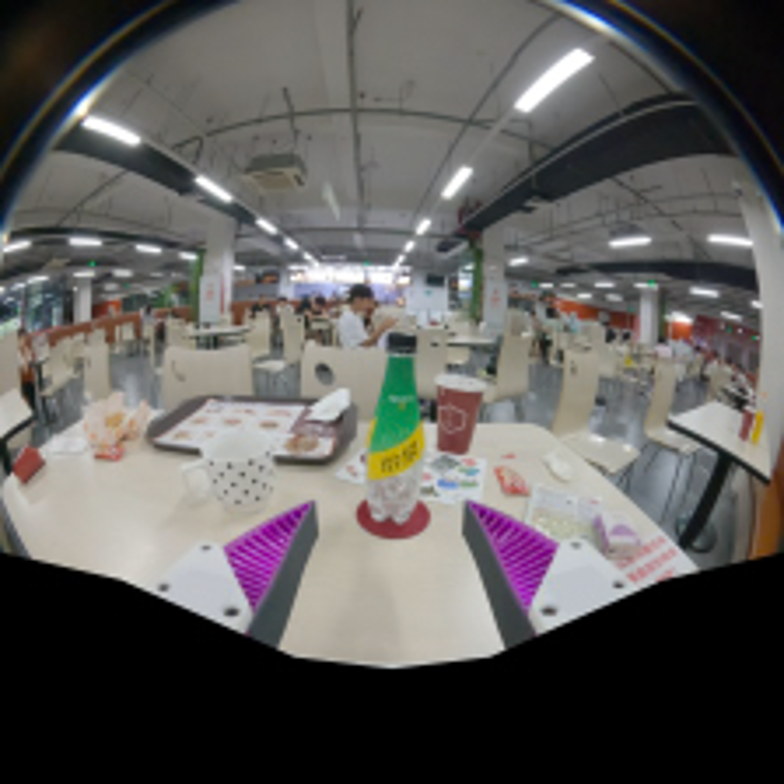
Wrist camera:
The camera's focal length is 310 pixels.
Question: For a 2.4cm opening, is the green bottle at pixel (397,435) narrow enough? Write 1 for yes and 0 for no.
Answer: 0

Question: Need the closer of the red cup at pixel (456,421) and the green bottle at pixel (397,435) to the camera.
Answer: green bottle

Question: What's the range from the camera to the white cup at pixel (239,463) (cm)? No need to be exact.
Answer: 29

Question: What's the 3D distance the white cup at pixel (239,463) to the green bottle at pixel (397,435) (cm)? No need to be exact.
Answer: 17

